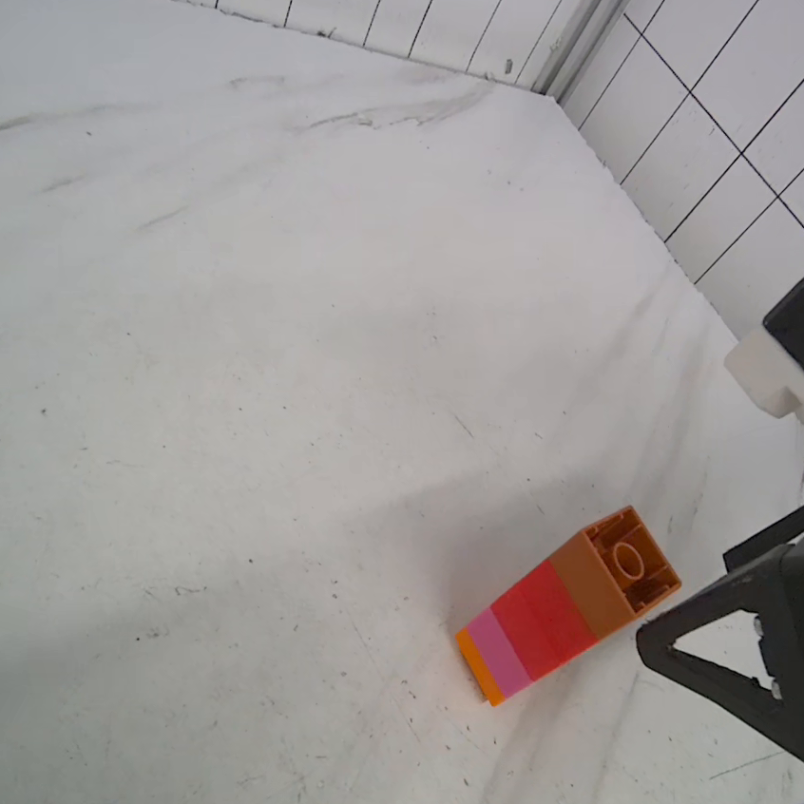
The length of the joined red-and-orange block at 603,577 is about 8.8 cm.
